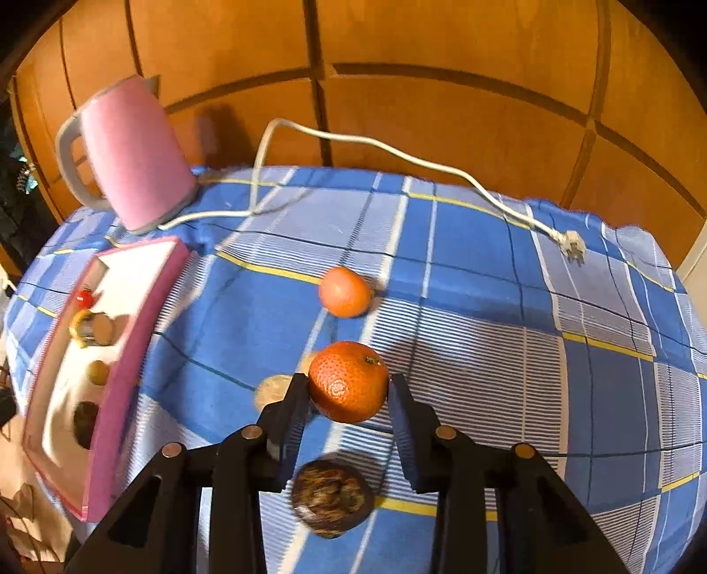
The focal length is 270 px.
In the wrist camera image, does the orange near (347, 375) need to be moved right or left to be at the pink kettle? Left.
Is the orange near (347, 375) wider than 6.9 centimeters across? No.
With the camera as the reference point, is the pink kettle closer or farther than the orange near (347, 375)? Farther.
